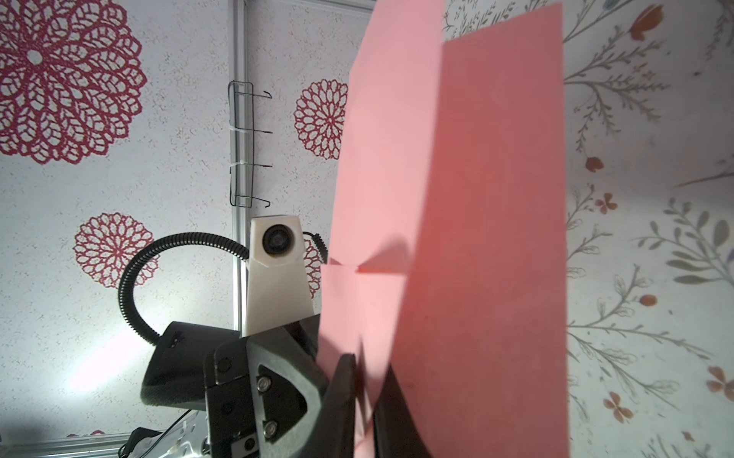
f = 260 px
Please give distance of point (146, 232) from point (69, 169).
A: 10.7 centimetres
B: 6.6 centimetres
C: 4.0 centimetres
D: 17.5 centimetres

D

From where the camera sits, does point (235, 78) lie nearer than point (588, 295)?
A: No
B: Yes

A

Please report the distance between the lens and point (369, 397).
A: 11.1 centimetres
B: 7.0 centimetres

B

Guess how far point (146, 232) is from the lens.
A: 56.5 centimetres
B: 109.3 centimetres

A

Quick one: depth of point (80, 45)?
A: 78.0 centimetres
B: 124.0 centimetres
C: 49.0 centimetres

C

